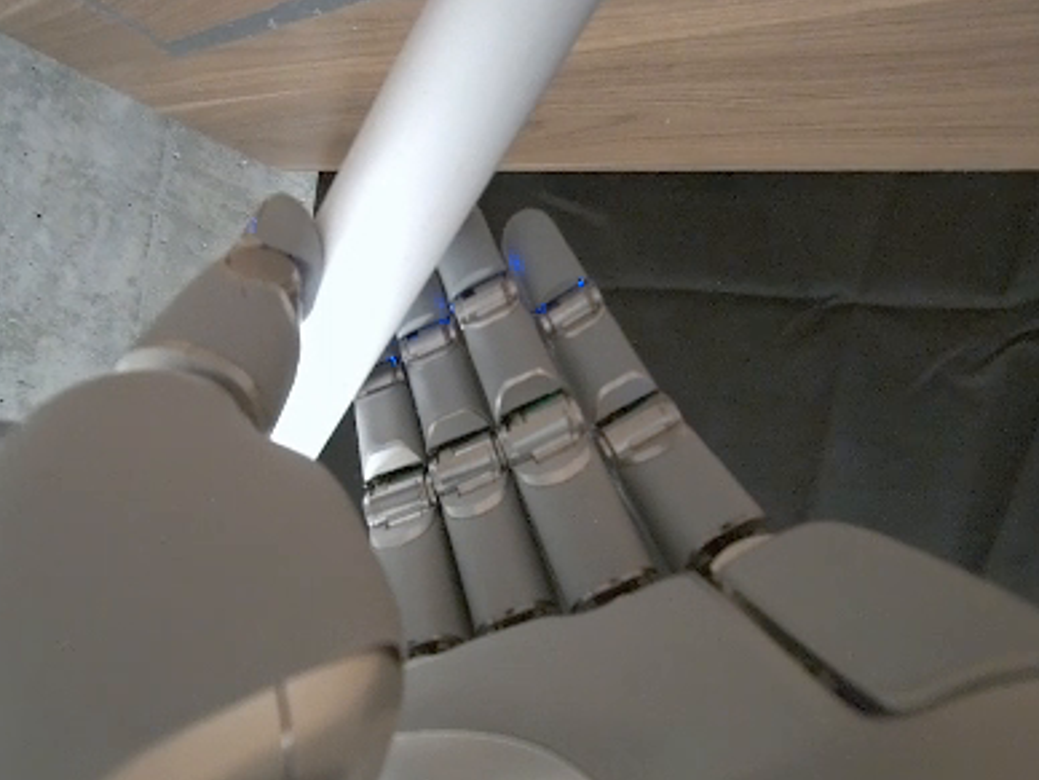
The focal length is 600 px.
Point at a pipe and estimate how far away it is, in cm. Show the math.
Location: (408, 162)
Edges: (350, 152), (461, 221)
Apparent size = sqrt((461 - 350)^2 + (221 - 152)^2) = 131 px
Actual size: about 2.3 cm
Depth = focal length * actual size / apparent size = 600 * 2.3 / 131 = 10.5 cm
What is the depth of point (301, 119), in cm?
61.0
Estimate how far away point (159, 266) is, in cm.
77.3
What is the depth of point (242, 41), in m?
0.471
